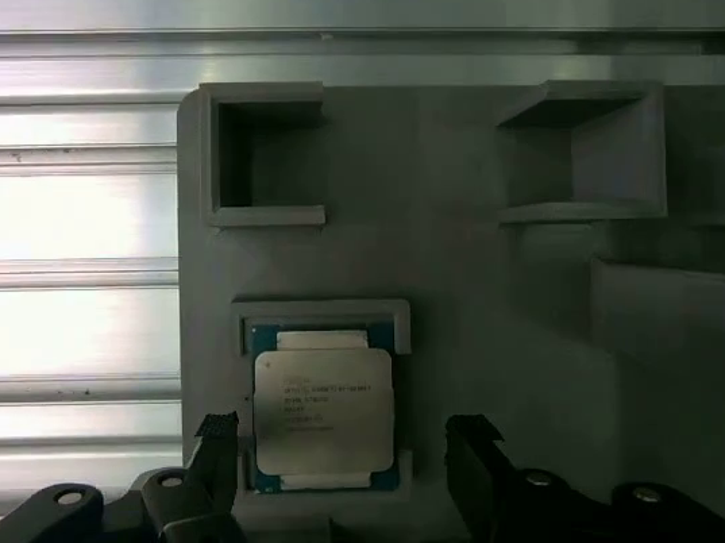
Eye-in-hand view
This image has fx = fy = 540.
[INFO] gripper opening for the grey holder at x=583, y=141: 4.9 cm
